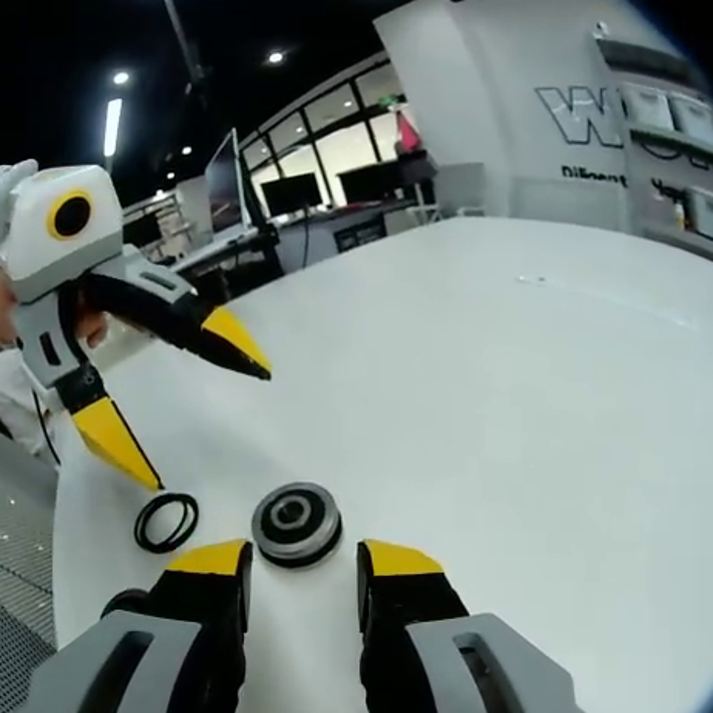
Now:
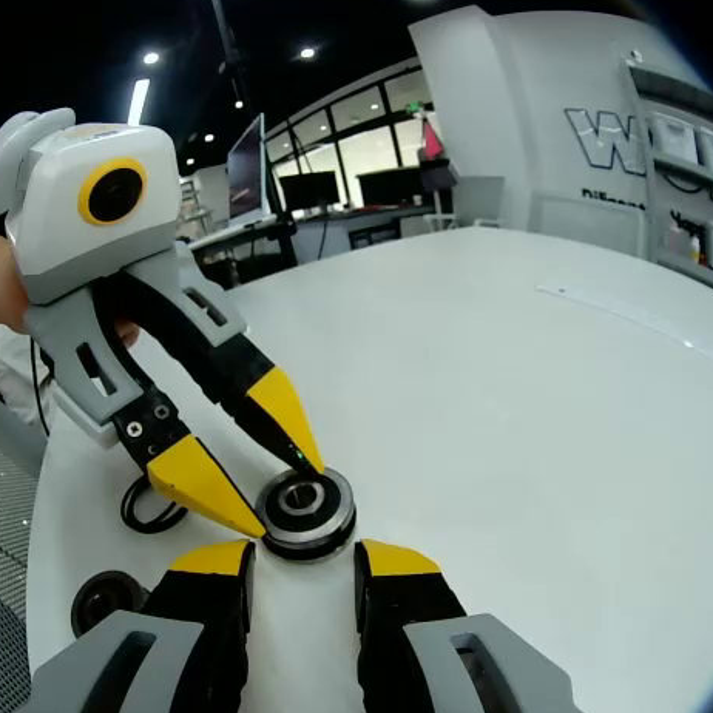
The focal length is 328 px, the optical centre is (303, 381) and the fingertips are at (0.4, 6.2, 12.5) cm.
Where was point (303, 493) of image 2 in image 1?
[292, 508]
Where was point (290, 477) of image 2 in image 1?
[280, 495]
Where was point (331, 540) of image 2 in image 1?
[320, 548]
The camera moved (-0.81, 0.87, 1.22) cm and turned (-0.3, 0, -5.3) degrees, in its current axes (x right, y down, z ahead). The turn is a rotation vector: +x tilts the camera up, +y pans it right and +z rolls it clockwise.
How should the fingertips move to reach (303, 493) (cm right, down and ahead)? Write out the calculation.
Match in image 1: (292, 508)
Lens distortion: too large to triangulate
Estimated depth ≈ 13.3 cm
Right of the camera ≈ 0.0 cm
Down from the camera ≈ 4.7 cm
From the fingertips = (right, down, depth) - fingertips = (0.0, 4.7, 13.3) - (0.4, 6.2, 12.5) = (-0.4, -1.5, 0.8) cm
Is that point where the fingertips would close? maybe
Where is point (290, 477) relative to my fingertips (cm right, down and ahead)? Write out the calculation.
Match in image 1: (280, 495)
Lens distortion: too large to triangulate
Estimated depth ≈ 13.9 cm
Right of the camera = (x - centre x) · depth / focal length = (290 - 303) · 13.9 / 328 = -0.6 cm
Down from the camera = (y - centre y) · depth / focal length = (477 - 381) · 13.9 / 328 = 4.1 cm
From the fingertips = (right, down, depth) - fingertips = (-0.6, 4.1, 13.9) - (0.4, 6.2, 12.5) = (-1.0, -2.1, 1.4) cm
Is that point where the fingertips would close? no
